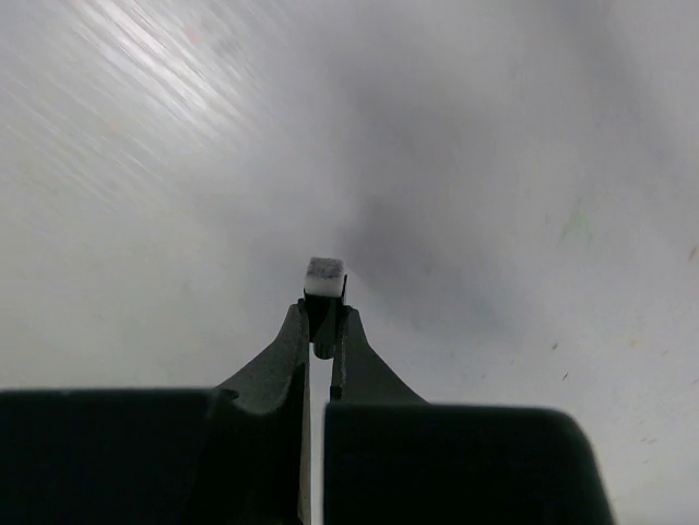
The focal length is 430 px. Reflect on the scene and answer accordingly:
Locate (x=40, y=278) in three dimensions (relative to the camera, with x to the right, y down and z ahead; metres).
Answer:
(-0.138, 0.006, 0.190)

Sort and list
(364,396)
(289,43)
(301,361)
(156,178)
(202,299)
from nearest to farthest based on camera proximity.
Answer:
1. (364,396)
2. (301,361)
3. (289,43)
4. (156,178)
5. (202,299)

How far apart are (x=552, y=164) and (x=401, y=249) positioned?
0.233 ft

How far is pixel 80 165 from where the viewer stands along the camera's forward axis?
164mm

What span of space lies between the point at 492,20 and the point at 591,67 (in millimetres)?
43

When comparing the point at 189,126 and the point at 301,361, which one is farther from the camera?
the point at 189,126

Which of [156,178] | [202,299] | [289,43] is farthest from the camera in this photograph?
[202,299]

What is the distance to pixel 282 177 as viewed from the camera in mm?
171

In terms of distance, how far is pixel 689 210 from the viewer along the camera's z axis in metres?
0.189

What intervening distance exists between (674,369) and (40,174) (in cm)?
33.2

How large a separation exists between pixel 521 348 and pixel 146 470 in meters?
0.226

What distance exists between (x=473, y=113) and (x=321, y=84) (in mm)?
58

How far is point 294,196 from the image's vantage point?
17.5 centimetres

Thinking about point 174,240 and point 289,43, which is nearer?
point 289,43

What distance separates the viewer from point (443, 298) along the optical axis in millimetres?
207

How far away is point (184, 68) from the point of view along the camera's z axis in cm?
14.8

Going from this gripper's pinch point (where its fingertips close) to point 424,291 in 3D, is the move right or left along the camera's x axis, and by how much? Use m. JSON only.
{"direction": "right", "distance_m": 0.042}

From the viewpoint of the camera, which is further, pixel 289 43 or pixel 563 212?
pixel 563 212

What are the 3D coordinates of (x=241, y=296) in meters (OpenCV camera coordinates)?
(-0.050, 0.015, 0.200)

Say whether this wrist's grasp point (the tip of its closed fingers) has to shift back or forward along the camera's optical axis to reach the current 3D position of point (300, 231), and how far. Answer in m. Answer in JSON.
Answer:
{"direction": "forward", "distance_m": 0.035}

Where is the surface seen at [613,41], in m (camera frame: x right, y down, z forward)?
(0.094, -0.080, 0.150)

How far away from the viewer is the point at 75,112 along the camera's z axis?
0.502 feet

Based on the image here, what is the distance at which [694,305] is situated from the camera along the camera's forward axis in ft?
0.718

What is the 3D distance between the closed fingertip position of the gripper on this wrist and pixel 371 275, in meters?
0.053

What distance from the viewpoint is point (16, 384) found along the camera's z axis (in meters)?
0.223

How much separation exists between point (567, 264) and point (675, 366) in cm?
11.2

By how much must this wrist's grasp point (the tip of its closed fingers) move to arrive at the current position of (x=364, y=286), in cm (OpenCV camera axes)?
(1.4, -0.8, 5.2)
